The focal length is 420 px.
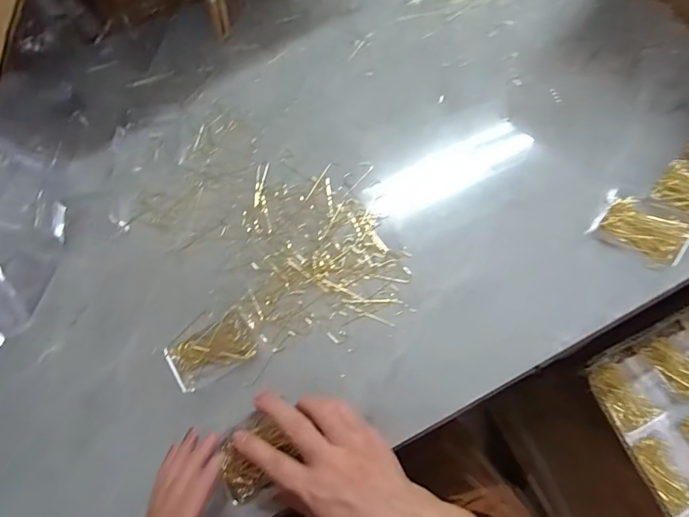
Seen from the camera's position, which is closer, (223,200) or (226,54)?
(223,200)

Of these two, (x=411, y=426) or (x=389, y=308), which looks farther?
(x=389, y=308)

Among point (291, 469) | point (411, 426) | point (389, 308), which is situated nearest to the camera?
point (291, 469)

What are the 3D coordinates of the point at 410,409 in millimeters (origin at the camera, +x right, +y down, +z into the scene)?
(59, 135, 377)

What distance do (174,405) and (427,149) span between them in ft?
1.224

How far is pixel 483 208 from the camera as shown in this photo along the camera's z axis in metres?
0.446

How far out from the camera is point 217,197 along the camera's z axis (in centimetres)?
46.4

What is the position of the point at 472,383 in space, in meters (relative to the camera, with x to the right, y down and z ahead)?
(0.116, 0.112, 0.379)

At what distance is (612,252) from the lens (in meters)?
0.417

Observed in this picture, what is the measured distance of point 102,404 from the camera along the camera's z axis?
391 mm

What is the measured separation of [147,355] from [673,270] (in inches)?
20.14

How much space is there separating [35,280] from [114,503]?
0.782 feet

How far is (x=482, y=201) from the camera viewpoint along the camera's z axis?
0.450 m

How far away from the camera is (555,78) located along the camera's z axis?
508mm

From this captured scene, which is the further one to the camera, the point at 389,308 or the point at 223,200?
the point at 223,200

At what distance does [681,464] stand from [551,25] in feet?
1.784

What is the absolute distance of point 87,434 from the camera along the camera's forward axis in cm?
38.4

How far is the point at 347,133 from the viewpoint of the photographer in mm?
492

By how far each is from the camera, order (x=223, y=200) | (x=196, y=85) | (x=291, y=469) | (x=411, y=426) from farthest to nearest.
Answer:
1. (x=196, y=85)
2. (x=223, y=200)
3. (x=411, y=426)
4. (x=291, y=469)

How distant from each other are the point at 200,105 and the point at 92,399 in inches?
13.51

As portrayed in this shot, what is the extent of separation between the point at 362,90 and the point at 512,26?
0.214 m

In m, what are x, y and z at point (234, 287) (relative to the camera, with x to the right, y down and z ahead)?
(-0.111, 0.030, 0.425)

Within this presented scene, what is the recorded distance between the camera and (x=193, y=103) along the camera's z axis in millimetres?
512
